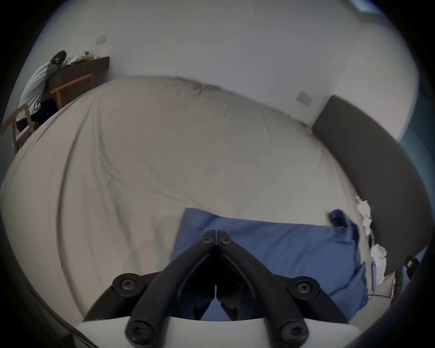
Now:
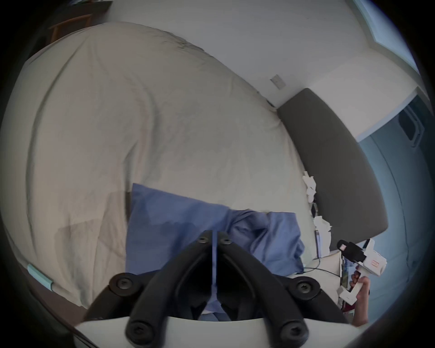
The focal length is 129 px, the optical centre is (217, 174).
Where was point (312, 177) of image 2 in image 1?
[366, 202]
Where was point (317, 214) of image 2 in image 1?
[373, 242]
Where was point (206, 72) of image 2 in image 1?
[235, 121]
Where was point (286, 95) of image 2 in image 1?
[316, 109]
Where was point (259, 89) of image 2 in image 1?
[288, 113]
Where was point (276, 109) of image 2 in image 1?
[311, 128]
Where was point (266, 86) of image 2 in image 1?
[294, 107]
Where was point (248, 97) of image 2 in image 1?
[285, 132]
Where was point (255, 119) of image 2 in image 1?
[303, 166]
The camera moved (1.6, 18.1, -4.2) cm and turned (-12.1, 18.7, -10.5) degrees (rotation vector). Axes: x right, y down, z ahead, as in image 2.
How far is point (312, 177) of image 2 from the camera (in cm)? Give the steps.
In image 1: (366, 202)
Lens distortion: too large to triangulate
Depth ≈ 78.1 cm
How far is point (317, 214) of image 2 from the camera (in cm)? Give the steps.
In image 1: (373, 242)
Lens distortion: too large to triangulate
Depth ≈ 67.0 cm
